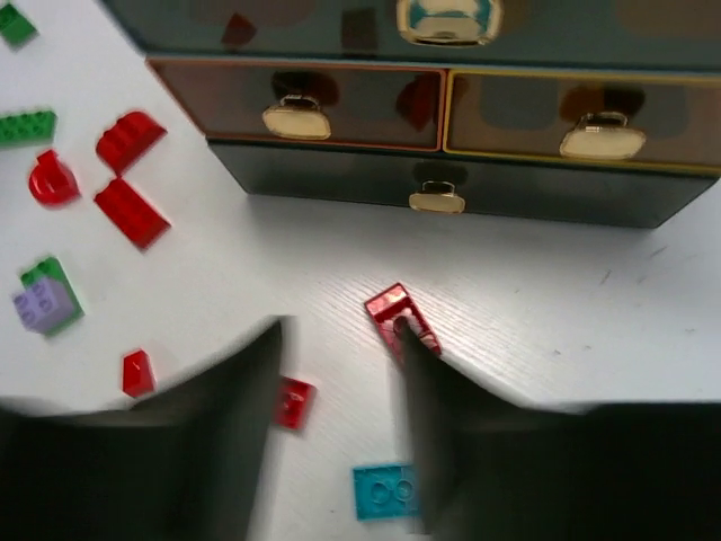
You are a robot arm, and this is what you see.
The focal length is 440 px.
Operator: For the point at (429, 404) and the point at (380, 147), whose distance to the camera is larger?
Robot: point at (380, 147)
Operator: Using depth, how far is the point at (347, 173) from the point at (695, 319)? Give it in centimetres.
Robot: 26.7
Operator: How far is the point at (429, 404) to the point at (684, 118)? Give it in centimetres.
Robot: 21.8
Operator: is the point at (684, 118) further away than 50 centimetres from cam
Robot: no
